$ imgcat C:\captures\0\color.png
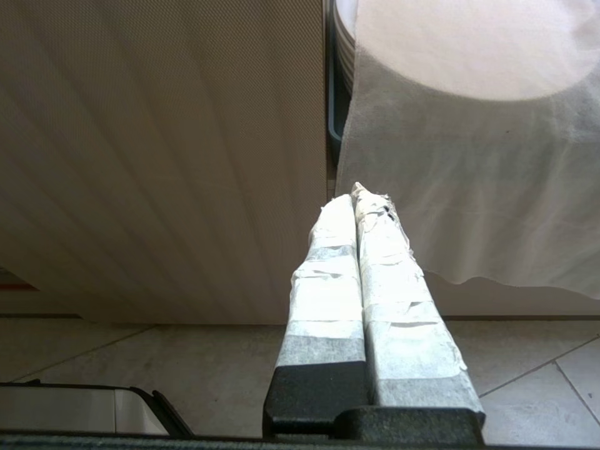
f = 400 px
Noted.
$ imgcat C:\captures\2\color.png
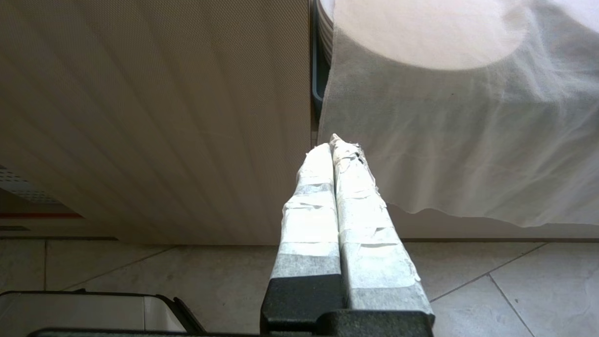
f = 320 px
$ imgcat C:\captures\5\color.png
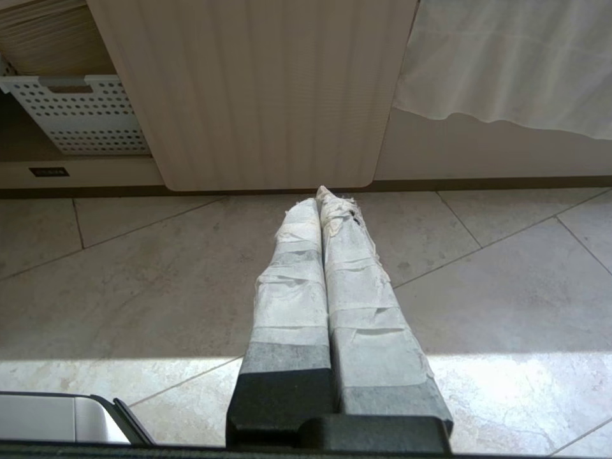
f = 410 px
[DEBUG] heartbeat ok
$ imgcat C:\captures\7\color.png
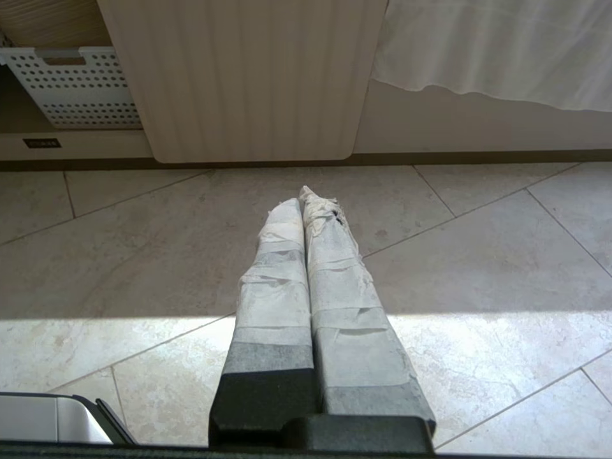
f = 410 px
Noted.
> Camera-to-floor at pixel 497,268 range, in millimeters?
838
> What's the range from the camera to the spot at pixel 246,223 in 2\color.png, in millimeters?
592
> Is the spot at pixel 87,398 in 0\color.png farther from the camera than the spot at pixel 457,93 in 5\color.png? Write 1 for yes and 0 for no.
0
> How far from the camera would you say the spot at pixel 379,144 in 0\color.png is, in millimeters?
333
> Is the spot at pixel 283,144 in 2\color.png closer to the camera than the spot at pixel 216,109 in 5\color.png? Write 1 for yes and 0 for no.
1
